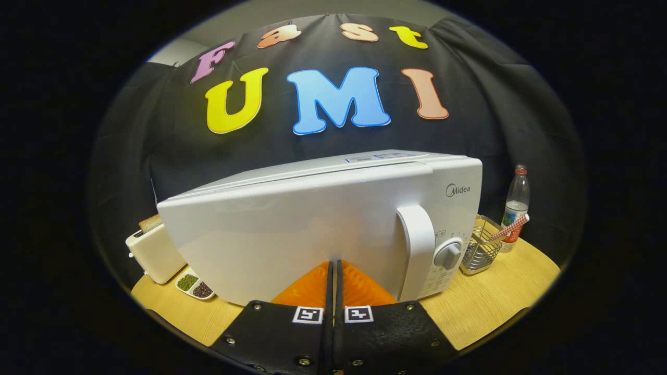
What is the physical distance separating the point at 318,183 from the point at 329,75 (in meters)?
0.600

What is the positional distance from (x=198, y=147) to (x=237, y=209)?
64.8cm

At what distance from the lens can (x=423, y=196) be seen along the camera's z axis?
127mm

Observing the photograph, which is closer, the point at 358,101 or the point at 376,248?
the point at 376,248

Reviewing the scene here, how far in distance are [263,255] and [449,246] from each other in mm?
187

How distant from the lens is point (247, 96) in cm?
47.7

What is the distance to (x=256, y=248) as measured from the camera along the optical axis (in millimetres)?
140

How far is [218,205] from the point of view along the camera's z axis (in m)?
0.126

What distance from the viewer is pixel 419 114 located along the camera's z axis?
0.510 m

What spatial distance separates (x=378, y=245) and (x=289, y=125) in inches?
21.31

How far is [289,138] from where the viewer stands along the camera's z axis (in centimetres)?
53.8

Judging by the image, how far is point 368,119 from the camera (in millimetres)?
527

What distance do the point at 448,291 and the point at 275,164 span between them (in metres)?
0.615

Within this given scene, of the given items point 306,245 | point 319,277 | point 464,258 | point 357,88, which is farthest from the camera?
point 357,88

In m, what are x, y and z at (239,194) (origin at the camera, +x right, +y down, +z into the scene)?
(-0.081, 0.000, 0.124)

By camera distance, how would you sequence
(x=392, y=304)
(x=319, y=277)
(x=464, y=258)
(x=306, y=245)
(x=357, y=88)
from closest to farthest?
(x=392, y=304) < (x=319, y=277) < (x=306, y=245) < (x=464, y=258) < (x=357, y=88)

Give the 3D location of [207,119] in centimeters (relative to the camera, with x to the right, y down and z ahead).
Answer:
(-53.5, -35.4, 47.4)

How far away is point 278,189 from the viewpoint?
123 mm

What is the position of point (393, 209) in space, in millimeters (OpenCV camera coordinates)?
(44, 13, 129)

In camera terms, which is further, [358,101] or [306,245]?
[358,101]

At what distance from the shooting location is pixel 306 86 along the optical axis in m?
0.483

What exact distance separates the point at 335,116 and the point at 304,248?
524mm

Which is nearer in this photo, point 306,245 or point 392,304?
point 392,304
